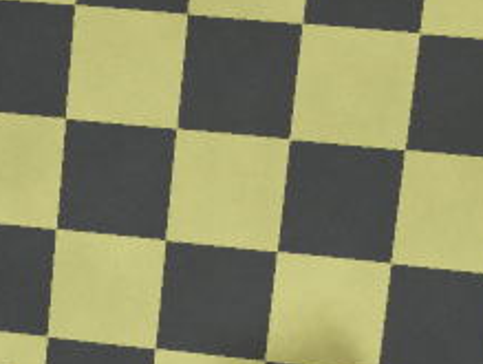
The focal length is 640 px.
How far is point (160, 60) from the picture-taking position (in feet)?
0.90

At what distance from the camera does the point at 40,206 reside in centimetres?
27.3

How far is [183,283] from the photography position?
27.8 centimetres

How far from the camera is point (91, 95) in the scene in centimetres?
27.4

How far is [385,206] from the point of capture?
28.3 centimetres

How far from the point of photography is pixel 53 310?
0.27m

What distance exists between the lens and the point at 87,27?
27.3cm
